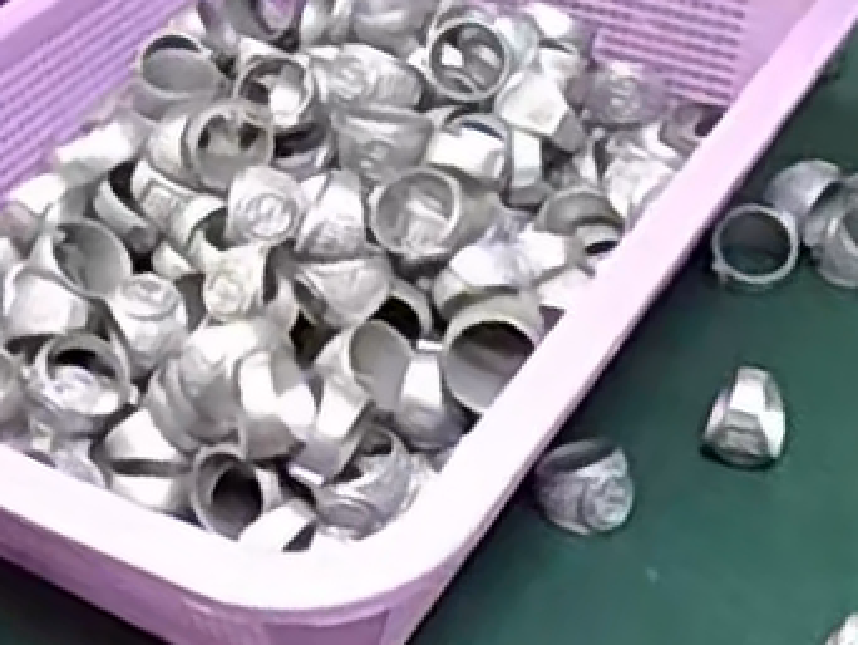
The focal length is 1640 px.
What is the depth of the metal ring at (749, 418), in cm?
42.6
